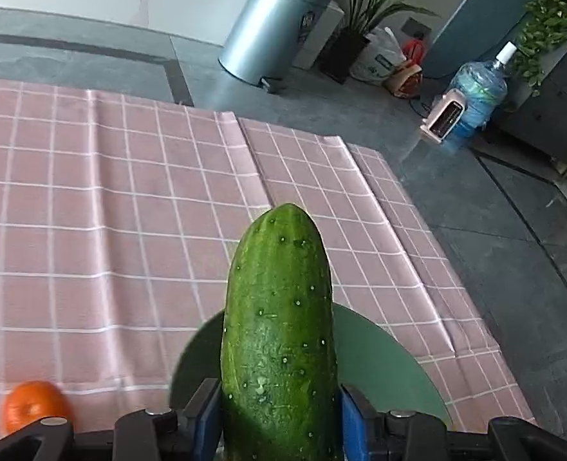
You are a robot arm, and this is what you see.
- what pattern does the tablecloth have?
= white grid lines on pink
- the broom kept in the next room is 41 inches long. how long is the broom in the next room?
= 41 inches
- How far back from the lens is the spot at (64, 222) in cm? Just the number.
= 34.9
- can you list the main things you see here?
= there's a cucumber, a green dish, an orange round thing, a checked tablecloth, a metal bin, a big water bottle and some plants.
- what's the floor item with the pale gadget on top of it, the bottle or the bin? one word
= bottle
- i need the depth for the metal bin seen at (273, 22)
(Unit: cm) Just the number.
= 146.3
